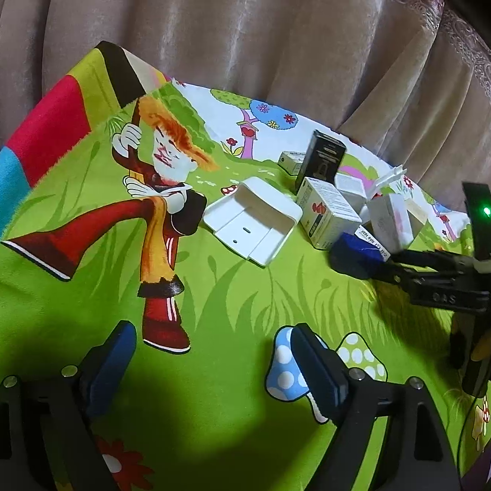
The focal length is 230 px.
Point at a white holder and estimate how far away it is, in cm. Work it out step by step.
Location: (255, 219)
Endpoints: (221, 198), (285, 240)
Size in the image = √((285 - 221)² + (240 - 198)²) = 77 px
True size ≈ 6.5 cm
Distance = focal length · true size / size in the image = 230 · 6.5 / 77 = 19.4 cm
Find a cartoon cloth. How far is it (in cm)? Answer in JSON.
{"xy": [81, 234], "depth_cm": 9.8}
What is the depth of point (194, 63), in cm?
31.7
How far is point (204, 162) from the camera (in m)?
0.260
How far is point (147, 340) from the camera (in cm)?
11.6
